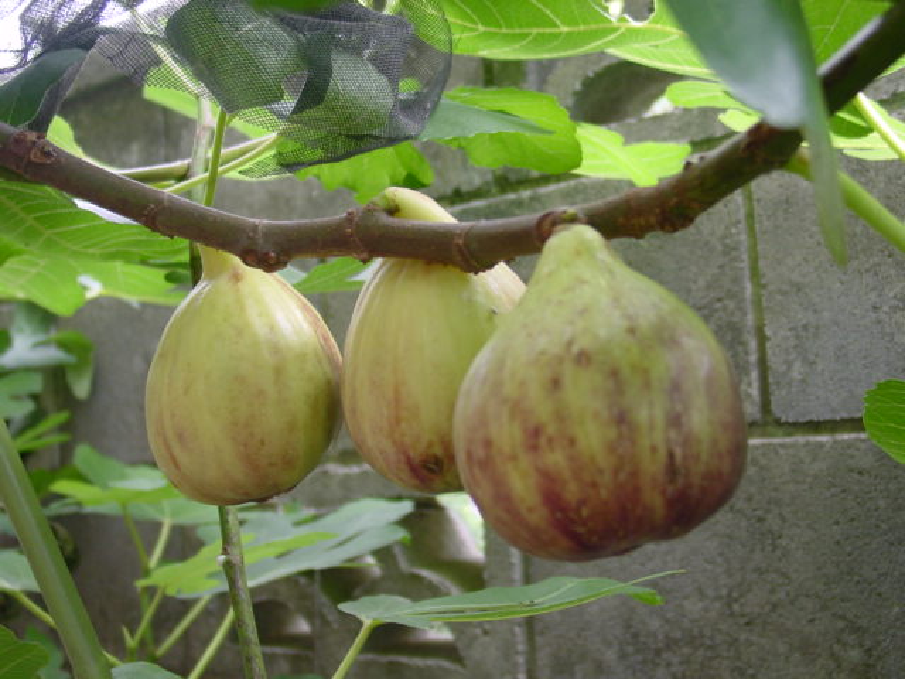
depth reading for the lobed leaf at (x=498, y=600):
51.8cm.
nearest pick (pixel (x=485, y=378), pixel (x=31, y=142)):
Pixel (x=485, y=378).
the fig cluster at (x=464, y=392) ↔ the fig at (x=598, y=412) distance:
3.3cm.
the fig cluster at (x=464, y=392) depth (from camera):
32.2cm.
closest to lens, pixel (x=188, y=335) or the fig at (x=598, y=412):
The fig at (x=598, y=412).
pixel (x=836, y=347) camera range:
76.4cm.
d(the lobed leaf at (x=498, y=600), pixel (x=836, y=347)):
31.8cm.
